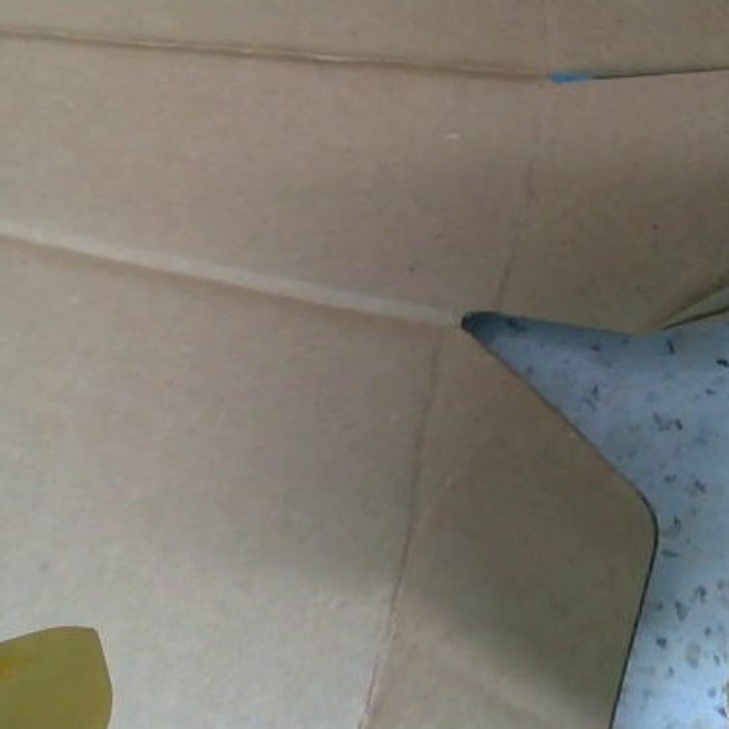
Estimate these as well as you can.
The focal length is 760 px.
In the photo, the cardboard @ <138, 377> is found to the left of the gripper.
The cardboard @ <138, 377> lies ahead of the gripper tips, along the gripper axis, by 0.094 meters.
